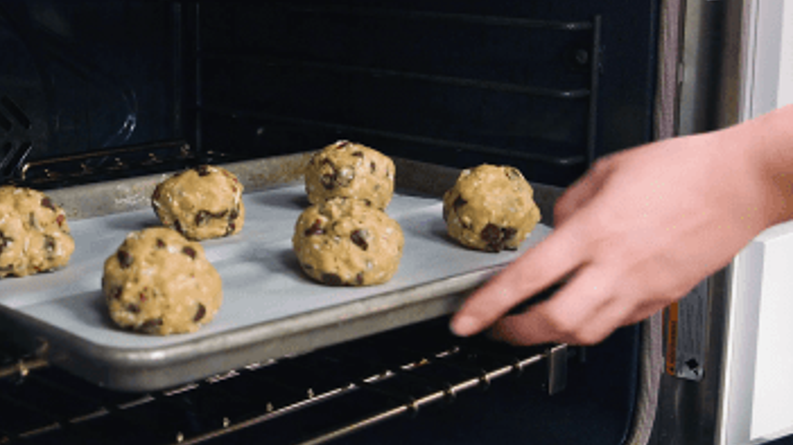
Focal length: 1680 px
What distance separates the cookie dough ball at pixel [161, 283] from the camera?
35.3 inches

What distance separates the aluminum baking pan from the camera?
40.6 inches

What distance separates the spot at [7, 118] from the camera?
48.0 inches

What distance separates the spot at [764, 68] from the camera?
40.9 inches

What distance separates the spot at [166, 319] from the camera?
35.3 inches

What distance separates the spot at [360, 91] from the camera?
49.4 inches

Kindly provide the distance between the aluminum baking pan at pixel [245, 276] and the cookie dough ball at pixel [161, 283].
5.5 inches

How far does the spot at [166, 319] sit from the spot at [764, 68]?
16.5 inches

